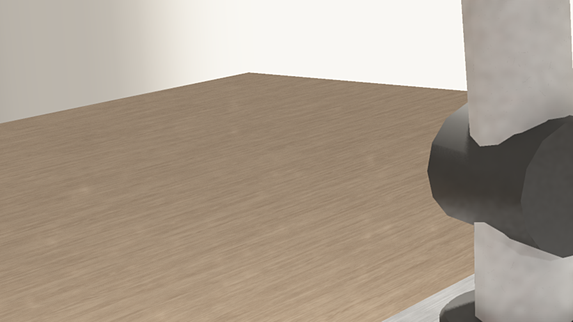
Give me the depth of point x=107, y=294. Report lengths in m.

2.766m

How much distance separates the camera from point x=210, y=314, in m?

2.590m

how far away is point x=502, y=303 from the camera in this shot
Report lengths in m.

0.698m

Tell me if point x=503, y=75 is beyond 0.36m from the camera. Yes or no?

yes

